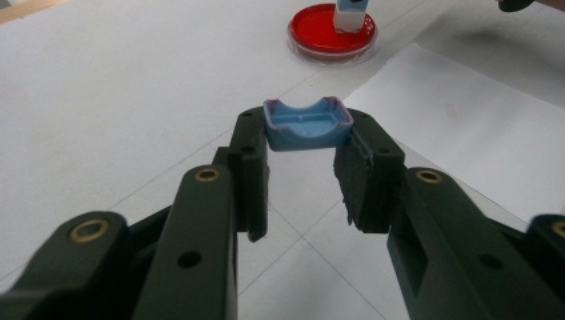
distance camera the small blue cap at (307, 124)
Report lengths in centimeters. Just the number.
11.2

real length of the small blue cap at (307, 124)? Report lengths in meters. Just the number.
0.031

